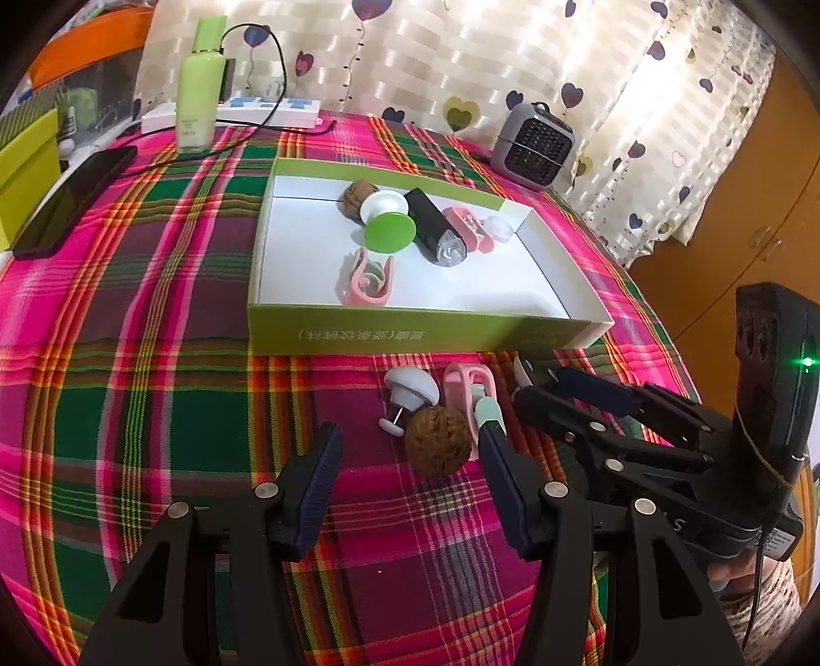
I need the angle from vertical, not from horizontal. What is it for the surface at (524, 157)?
4 degrees
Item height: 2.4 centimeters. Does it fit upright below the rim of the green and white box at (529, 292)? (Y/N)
Y
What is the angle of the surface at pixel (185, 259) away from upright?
90 degrees
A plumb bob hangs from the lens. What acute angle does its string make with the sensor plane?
48 degrees
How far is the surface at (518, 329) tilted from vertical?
1 degree
